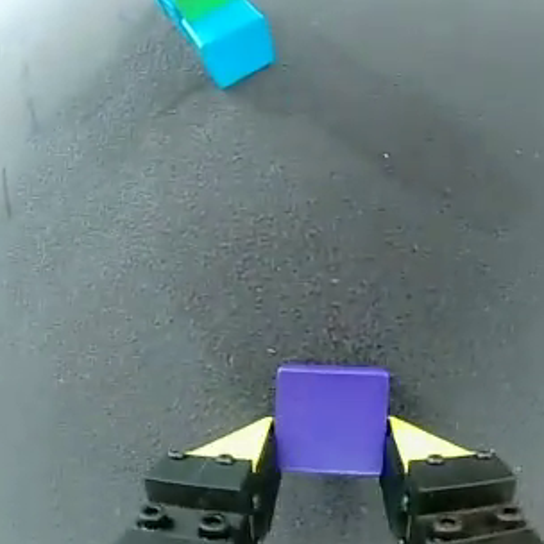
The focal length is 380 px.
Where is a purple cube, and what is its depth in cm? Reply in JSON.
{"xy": [330, 405], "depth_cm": 9.5}
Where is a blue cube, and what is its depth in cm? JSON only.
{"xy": [229, 38], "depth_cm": 13.0}
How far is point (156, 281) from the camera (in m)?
0.14
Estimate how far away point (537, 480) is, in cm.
11.3
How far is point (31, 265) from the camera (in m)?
0.15
